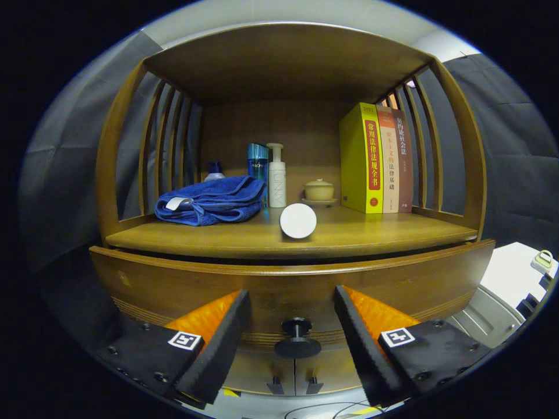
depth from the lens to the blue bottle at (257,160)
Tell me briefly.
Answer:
It's roughly 51.8 cm from the lens.
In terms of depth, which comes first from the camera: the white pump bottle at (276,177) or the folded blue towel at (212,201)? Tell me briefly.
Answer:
The folded blue towel is closer.
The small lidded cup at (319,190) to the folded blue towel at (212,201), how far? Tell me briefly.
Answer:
The distance is about 29.3 cm.
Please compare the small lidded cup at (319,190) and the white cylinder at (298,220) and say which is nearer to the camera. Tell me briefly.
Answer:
The white cylinder is closer to the camera.
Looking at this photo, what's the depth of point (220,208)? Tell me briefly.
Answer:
Looks like 31.2 cm.
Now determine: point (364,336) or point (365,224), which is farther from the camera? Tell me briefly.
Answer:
It would be point (365,224).
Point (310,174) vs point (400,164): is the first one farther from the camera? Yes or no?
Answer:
yes
